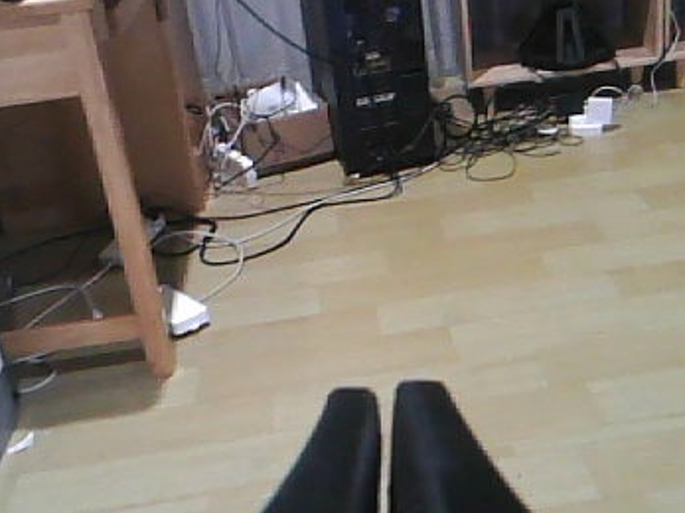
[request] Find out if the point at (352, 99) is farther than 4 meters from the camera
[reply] no
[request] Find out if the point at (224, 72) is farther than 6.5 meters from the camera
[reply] no
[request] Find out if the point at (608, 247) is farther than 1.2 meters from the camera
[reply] yes
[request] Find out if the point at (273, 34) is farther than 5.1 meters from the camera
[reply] no
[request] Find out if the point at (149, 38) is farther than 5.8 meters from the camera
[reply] no
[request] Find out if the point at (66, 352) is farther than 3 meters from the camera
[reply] no
